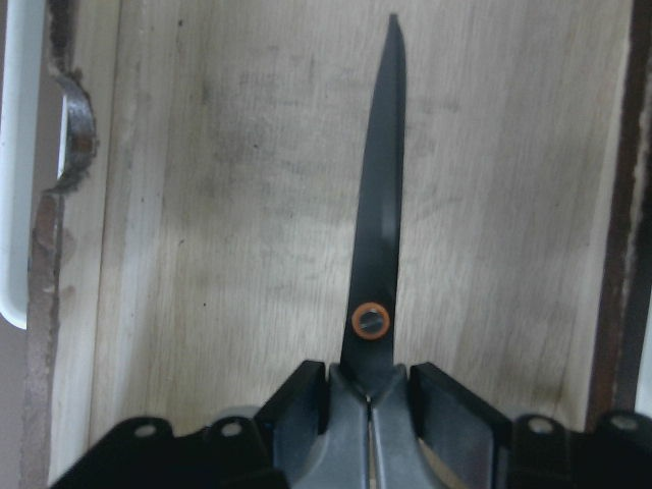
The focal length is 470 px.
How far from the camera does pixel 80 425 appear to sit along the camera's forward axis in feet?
0.618

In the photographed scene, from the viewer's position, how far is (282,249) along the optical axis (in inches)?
8.73

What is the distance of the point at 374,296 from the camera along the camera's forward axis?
0.442 ft

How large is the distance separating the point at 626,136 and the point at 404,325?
131 mm

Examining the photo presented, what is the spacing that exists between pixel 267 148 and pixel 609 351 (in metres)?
0.181

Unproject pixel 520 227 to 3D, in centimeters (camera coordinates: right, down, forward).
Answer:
(8.8, -0.7, 21.8)

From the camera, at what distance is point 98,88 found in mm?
171

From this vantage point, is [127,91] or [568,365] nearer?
[127,91]

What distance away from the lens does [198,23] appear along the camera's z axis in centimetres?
21.5

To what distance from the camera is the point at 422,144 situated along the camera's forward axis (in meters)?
0.214

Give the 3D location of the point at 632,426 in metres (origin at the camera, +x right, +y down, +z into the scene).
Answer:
(0.062, 0.038, 0.096)

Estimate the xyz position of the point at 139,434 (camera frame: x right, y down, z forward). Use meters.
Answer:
(-0.040, 0.040, 0.098)

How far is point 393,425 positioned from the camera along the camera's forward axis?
127 mm

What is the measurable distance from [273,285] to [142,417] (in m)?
0.121

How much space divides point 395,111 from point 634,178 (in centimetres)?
13.4

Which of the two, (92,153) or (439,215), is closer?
(92,153)

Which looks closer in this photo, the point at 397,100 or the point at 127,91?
the point at 397,100

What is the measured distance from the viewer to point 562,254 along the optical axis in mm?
220

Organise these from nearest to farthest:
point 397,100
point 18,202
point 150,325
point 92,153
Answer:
point 397,100 → point 92,153 → point 18,202 → point 150,325

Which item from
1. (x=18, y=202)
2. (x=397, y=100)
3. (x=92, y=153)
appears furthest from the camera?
(x=18, y=202)

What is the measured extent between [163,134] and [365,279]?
0.422ft

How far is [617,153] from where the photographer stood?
0.214 m

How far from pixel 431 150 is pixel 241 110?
0.089 metres
